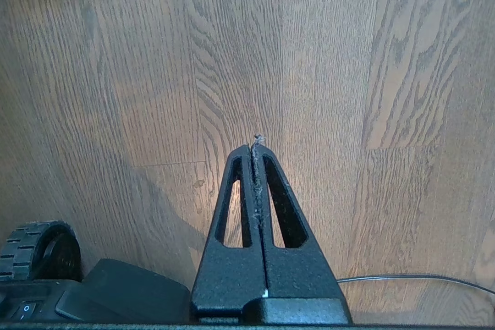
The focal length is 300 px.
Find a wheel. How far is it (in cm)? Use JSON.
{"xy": [39, 255], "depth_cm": 44.2}
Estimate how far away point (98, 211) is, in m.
0.526
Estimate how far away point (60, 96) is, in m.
0.442
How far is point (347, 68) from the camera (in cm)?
41.7
